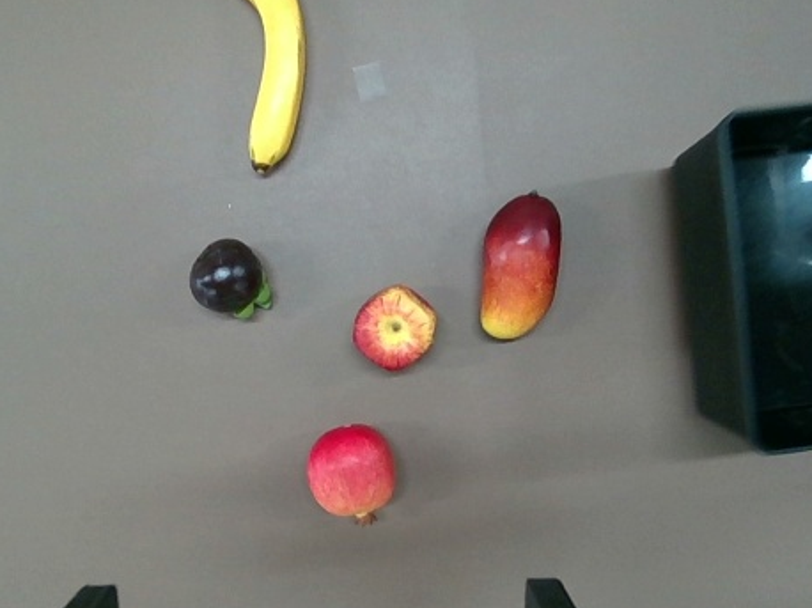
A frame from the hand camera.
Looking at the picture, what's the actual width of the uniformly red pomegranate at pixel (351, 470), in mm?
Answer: 73 mm
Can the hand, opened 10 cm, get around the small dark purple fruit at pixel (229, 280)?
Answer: yes
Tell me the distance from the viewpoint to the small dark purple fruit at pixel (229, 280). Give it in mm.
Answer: 564 mm
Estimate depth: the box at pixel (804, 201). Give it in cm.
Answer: 59.4 cm
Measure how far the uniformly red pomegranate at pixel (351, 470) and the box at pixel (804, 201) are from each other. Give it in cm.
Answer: 45.5 cm
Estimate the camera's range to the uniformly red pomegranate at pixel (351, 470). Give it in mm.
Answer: 566 mm
